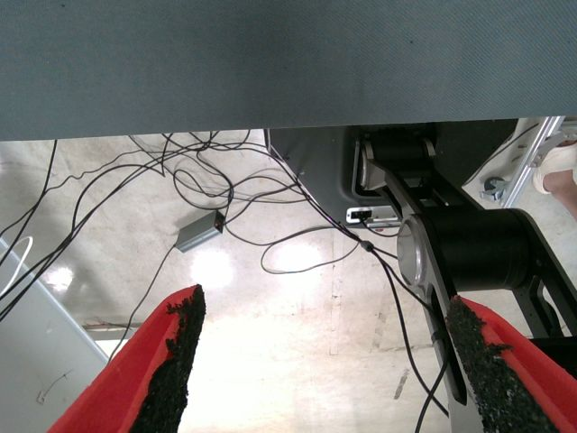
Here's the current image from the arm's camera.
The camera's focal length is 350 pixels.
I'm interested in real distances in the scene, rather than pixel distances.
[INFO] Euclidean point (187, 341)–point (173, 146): 122 cm
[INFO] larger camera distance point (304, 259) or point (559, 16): point (304, 259)
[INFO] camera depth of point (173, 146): 121 cm
